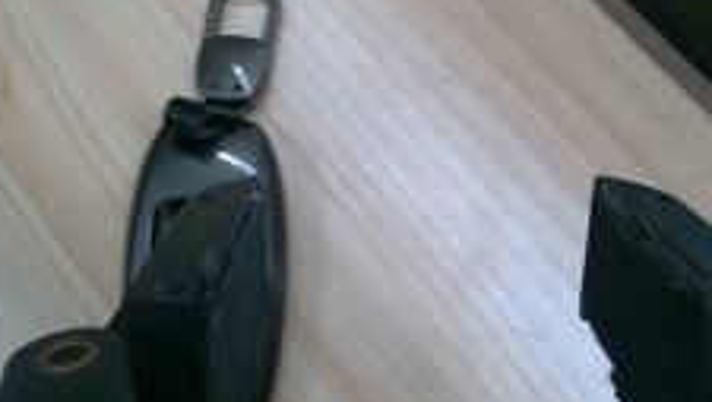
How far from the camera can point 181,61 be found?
0.677ft

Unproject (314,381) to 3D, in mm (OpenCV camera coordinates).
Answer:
(-11, 47, 179)

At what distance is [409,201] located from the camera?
19.2cm

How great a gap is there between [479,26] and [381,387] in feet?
0.36

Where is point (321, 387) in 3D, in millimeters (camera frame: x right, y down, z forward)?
(-9, 48, 179)

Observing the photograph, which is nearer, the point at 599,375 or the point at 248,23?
the point at 599,375

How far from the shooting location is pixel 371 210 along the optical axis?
19.2cm

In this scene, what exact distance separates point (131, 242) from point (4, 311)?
0.146 ft

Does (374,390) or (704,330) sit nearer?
(704,330)

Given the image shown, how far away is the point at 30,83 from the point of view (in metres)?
0.21

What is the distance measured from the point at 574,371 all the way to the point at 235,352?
0.408ft

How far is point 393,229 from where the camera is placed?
19.0cm

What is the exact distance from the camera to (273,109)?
20.1cm

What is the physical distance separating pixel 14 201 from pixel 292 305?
0.280ft

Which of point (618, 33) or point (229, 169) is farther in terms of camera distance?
point (618, 33)

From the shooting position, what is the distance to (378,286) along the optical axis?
186mm

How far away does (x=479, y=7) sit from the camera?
0.685 ft

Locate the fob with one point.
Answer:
(216, 169)
